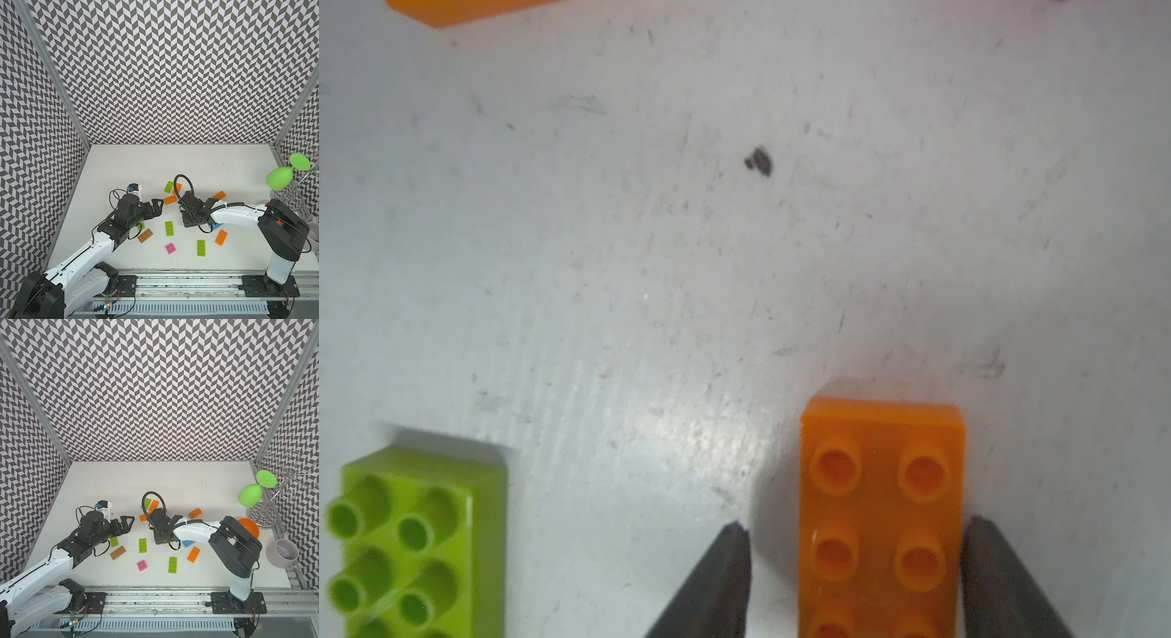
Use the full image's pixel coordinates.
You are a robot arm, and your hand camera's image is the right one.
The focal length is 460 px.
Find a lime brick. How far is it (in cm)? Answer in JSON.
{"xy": [418, 554], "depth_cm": 9.7}
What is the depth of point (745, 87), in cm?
9.1
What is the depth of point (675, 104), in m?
0.09
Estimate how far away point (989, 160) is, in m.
0.09
